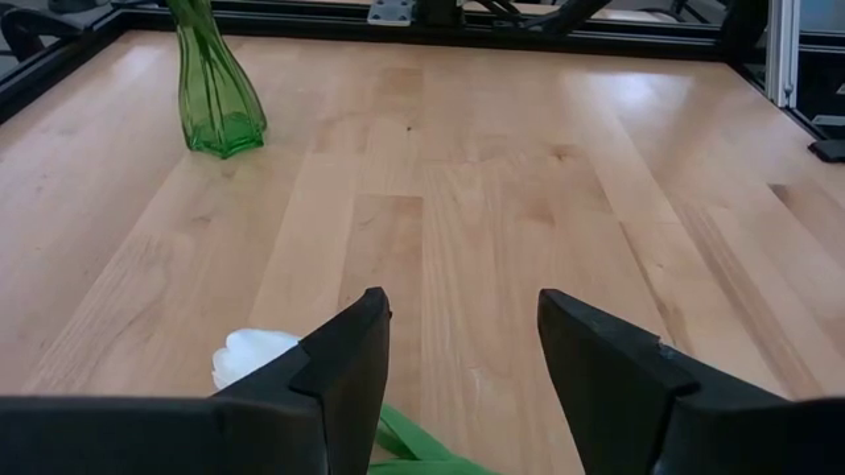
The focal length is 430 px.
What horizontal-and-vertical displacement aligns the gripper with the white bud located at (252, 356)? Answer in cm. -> I'd say 7.6cm left and 4.1cm down.
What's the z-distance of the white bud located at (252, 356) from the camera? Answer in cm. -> Estimated at 16.1cm.
